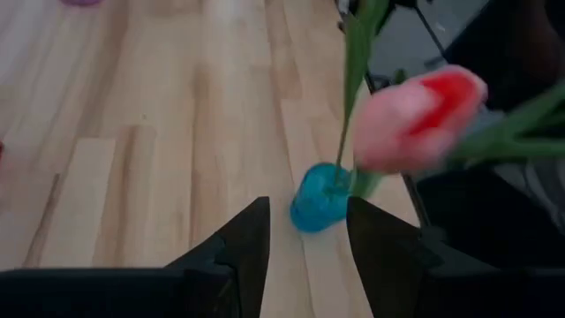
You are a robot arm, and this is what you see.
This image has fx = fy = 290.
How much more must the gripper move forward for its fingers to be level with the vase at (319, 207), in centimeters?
18.0
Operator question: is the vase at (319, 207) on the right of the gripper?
Yes
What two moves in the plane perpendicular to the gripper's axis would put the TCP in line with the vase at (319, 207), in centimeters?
2.7 to the right, 9.7 down
